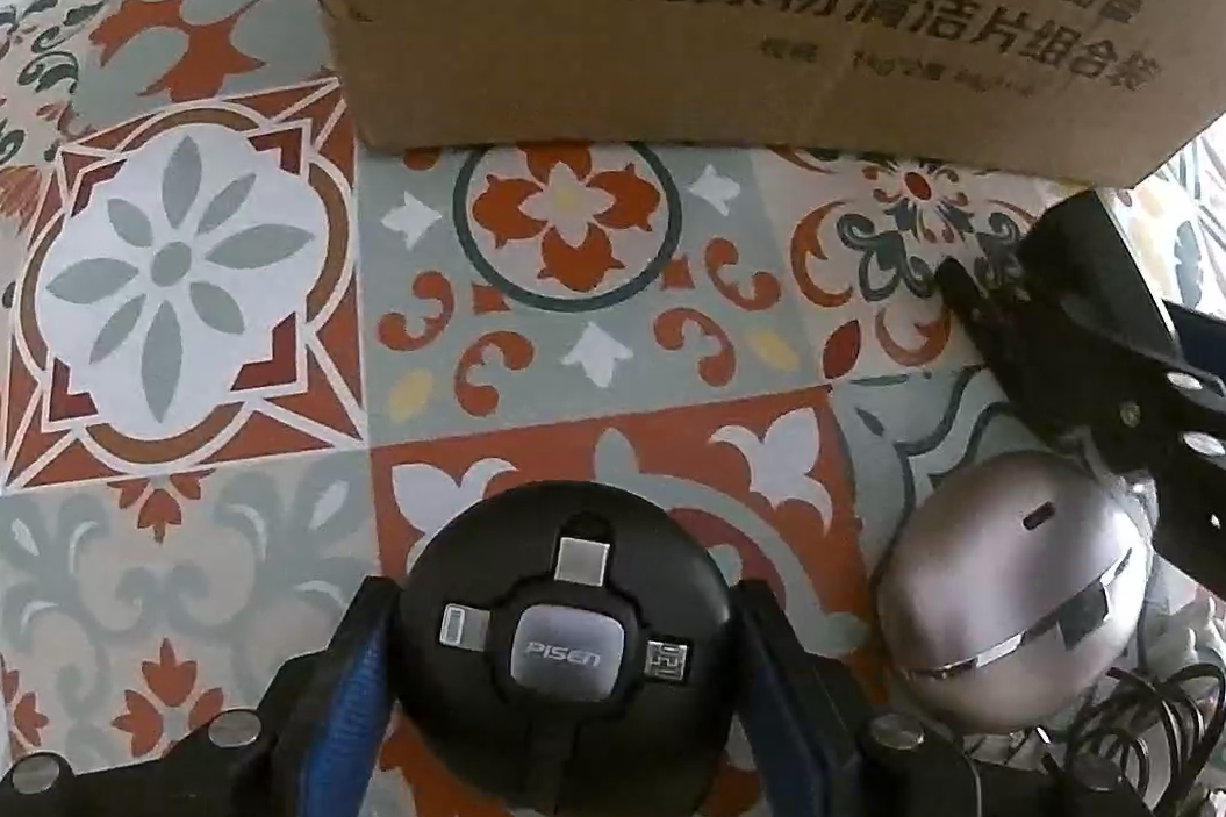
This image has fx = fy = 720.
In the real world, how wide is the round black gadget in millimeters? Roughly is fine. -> 50 millimetres.
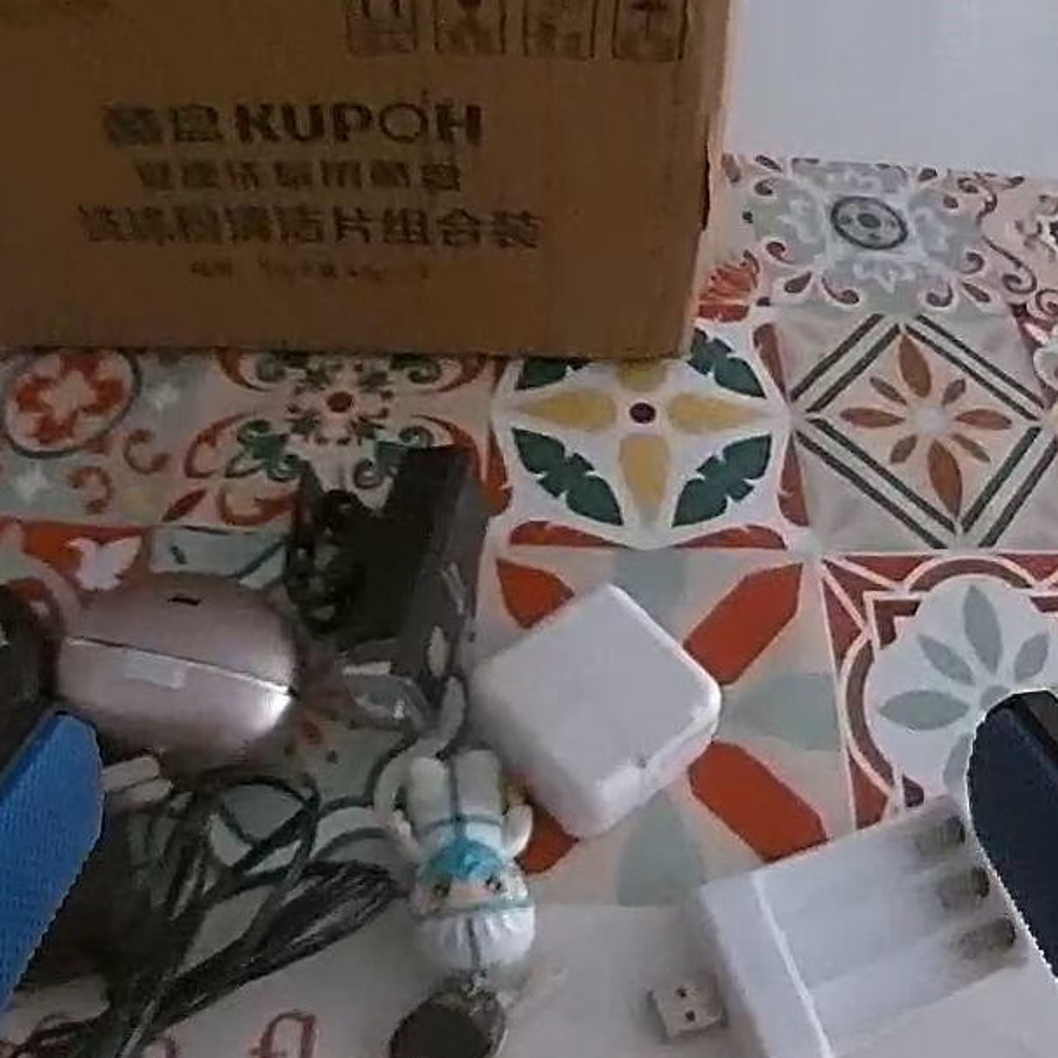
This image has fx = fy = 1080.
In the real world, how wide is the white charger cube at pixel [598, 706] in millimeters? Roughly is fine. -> 45 millimetres.
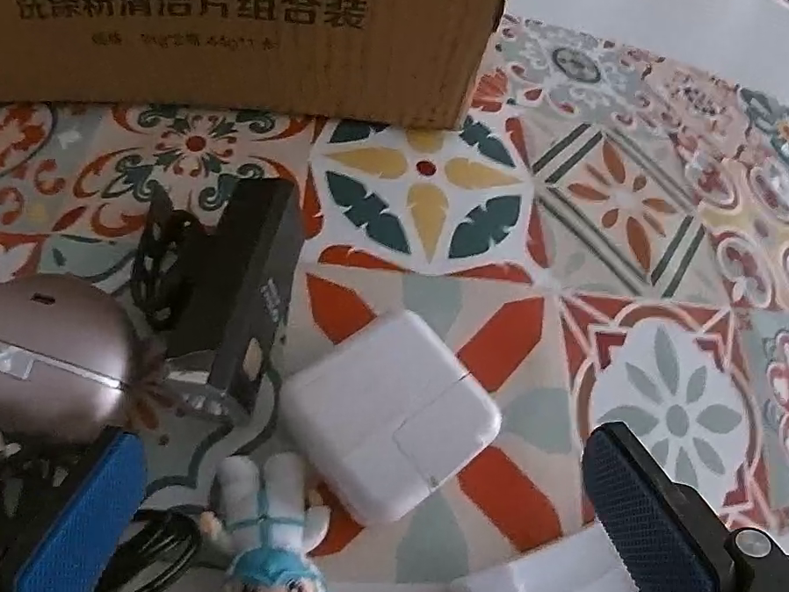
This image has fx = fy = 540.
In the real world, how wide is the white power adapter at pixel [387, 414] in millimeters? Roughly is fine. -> 44 millimetres.
